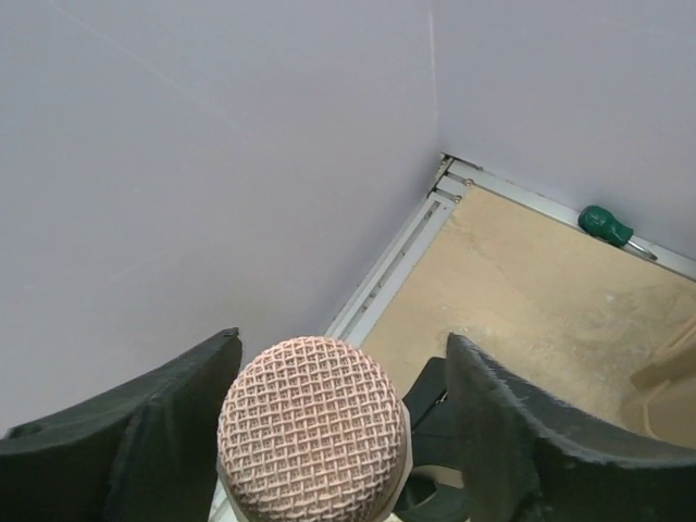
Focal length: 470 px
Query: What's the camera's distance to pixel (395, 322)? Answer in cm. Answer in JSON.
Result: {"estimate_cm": 54.5}
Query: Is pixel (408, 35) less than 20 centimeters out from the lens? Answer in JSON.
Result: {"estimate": false}
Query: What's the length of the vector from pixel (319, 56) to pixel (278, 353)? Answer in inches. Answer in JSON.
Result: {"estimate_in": 12.5}
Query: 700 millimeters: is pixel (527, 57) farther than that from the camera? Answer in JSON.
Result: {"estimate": false}
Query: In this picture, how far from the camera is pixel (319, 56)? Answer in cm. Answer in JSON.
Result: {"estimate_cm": 36.6}
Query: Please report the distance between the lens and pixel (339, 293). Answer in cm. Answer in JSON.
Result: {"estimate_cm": 58.5}
